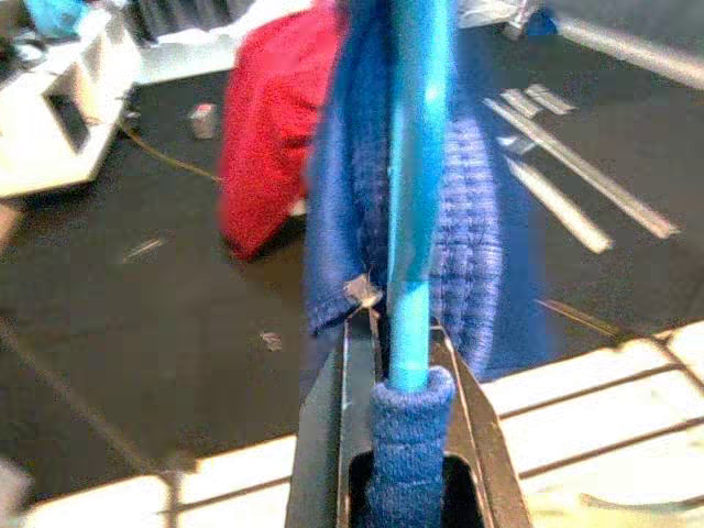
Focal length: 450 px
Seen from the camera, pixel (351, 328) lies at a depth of 0.091m.
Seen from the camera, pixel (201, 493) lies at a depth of 0.848m.
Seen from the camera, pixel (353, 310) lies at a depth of 0.104m.
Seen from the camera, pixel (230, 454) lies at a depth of 0.906m.
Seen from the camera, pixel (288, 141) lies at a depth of 1.161m.
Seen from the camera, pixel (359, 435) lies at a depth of 0.066m.
